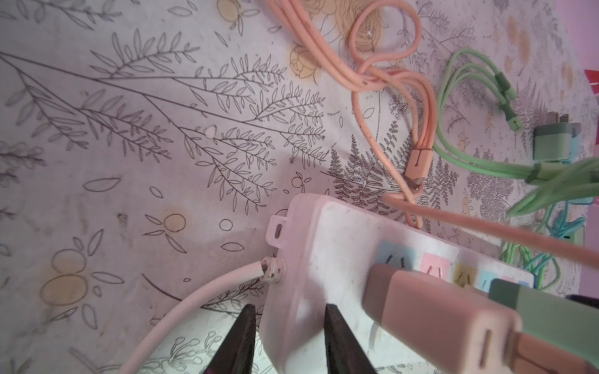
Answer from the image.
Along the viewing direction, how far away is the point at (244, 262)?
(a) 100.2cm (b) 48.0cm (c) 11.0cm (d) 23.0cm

c

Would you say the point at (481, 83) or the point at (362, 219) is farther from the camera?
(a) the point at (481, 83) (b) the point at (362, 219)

a

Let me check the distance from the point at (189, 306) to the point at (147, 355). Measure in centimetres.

2.2cm.

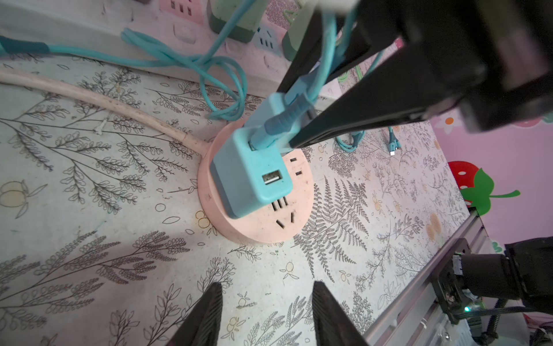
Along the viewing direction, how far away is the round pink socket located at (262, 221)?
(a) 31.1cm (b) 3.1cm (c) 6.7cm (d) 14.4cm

d

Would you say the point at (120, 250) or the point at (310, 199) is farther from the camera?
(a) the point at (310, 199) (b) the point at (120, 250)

a

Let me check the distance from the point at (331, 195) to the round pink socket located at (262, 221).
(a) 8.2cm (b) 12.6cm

b

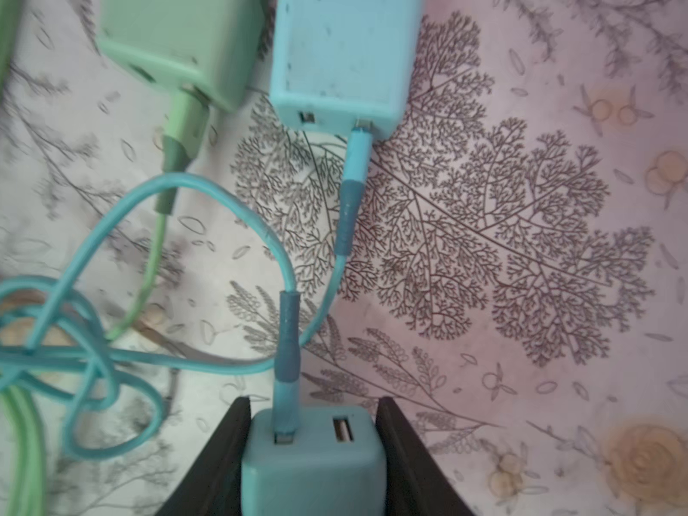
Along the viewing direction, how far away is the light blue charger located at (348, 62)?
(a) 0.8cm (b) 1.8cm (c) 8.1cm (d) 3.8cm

c

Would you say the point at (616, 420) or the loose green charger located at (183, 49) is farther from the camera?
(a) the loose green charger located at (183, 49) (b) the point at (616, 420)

b

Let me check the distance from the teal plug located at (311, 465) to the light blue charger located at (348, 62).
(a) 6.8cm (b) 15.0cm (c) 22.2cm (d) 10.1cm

d

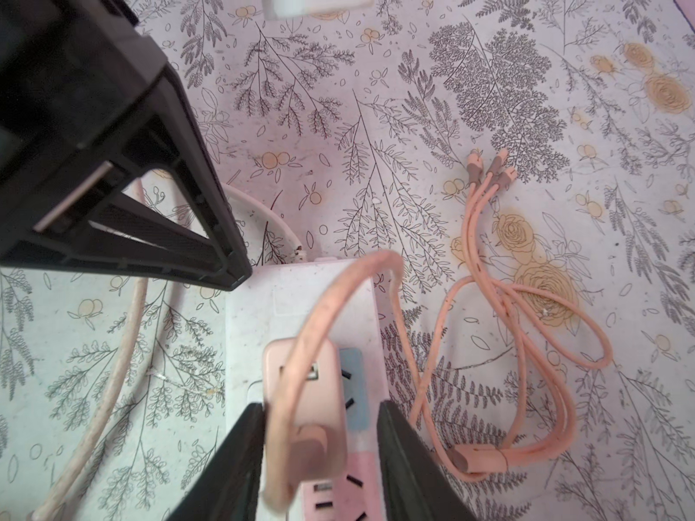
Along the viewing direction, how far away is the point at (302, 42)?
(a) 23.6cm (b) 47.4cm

a

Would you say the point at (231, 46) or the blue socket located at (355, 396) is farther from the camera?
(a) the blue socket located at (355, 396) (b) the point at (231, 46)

b

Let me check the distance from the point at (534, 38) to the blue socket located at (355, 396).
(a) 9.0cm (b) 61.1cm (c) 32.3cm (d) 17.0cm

c

